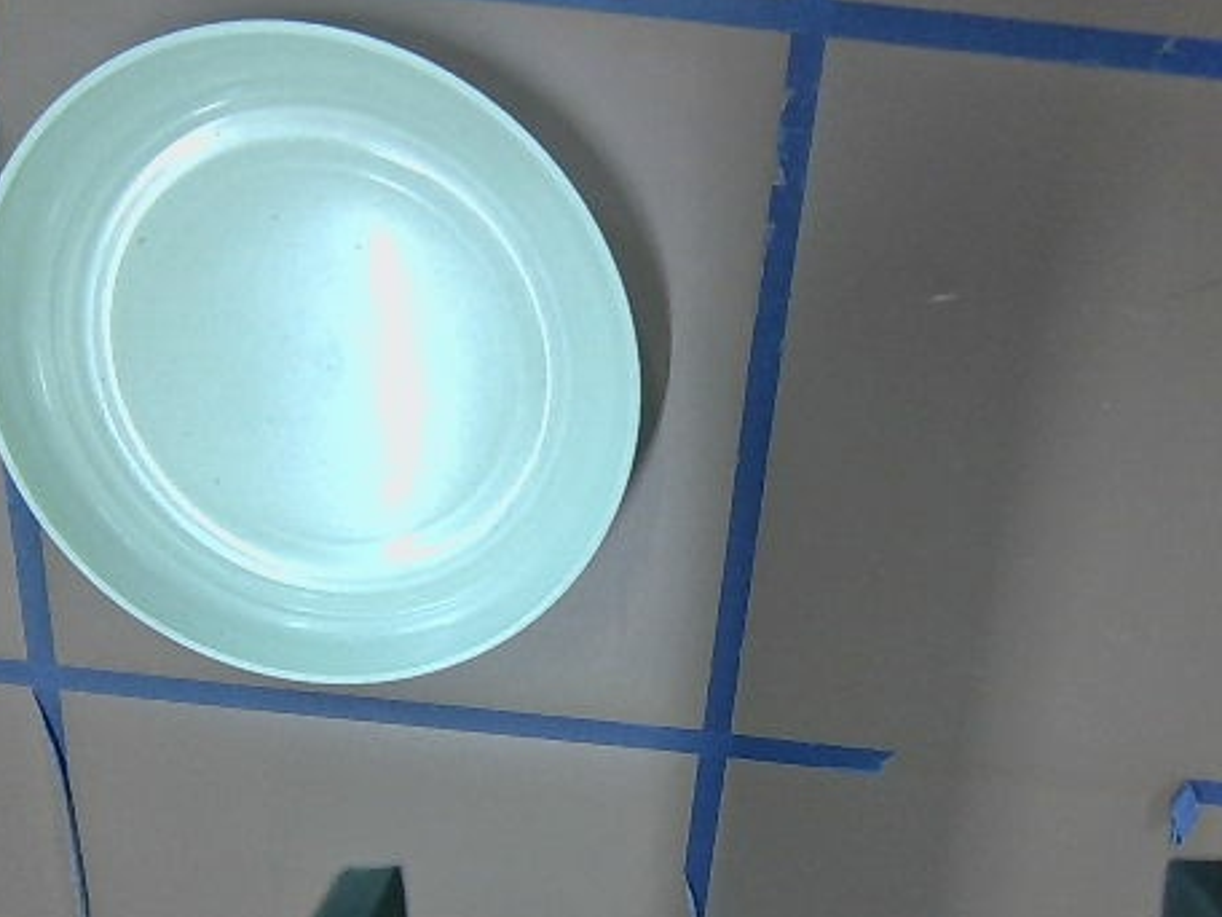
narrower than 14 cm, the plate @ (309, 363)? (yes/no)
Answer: no
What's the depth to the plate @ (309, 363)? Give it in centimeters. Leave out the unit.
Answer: 38.3
